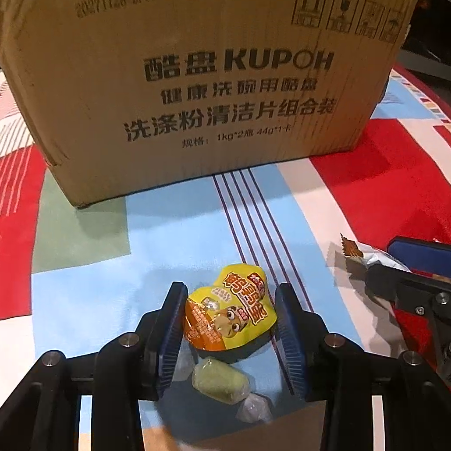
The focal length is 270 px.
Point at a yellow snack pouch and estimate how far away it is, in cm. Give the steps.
Position in the image: (228, 314)
Edges: (217, 277), (237, 348)
Span in pixels = √((237 - 217)² + (348 - 277)²) = 74 px
Actual span ≈ 3.2 cm
Depth = focal length × actual span / span in pixels = 270 × 3.2 / 74 = 11.7 cm
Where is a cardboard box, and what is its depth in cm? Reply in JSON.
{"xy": [191, 69], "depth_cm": 11.2}
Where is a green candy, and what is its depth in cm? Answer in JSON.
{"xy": [219, 382], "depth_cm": 10.8}
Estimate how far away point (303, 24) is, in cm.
10.4
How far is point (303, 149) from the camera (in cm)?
19.2
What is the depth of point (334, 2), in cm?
9.3
